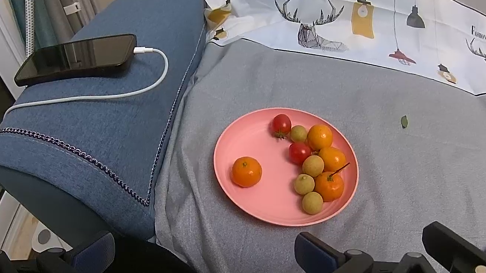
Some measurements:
To shift the view from the orange @ 245,174 toward the glossy black phone, should the camera pan right or left? -> left
Suppose each object is pasted where the other one was. Is the orange @ 245,174 now to the right or left of the glossy black phone? -> left
Would the glossy black phone have a smaller row number than the orange @ 245,174 in an image array where row 0 is the top? -> yes
If someone viewed this photo upside down, would the glossy black phone look lower than the orange @ 245,174 to them? -> yes
